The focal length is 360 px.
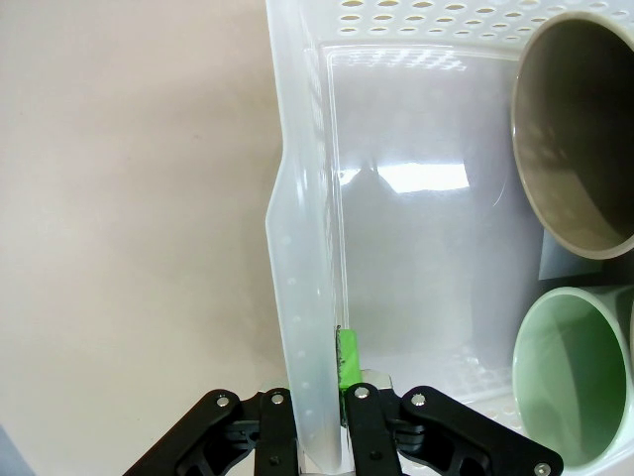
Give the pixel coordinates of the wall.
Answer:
(302,297)

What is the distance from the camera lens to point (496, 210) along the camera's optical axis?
169mm

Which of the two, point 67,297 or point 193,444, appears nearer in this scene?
point 193,444

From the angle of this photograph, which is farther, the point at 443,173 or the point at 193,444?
the point at 443,173

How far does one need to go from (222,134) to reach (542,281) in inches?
7.63

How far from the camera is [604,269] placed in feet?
0.599

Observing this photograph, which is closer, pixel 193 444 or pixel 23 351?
pixel 193 444

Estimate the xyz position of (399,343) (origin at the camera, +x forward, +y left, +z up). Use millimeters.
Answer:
(185, -49, -53)

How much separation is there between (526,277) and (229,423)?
0.574 feet

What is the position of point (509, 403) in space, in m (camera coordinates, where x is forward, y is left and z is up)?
(0.203, -0.137, -0.108)

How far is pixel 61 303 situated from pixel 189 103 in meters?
0.130

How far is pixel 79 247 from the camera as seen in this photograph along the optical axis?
161mm

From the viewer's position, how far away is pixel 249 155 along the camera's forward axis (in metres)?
0.160

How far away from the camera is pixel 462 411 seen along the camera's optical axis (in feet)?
0.280

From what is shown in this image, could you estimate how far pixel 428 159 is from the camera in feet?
0.529

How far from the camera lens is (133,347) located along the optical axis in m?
0.178

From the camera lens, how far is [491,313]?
0.184 meters

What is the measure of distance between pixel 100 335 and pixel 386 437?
0.546ft
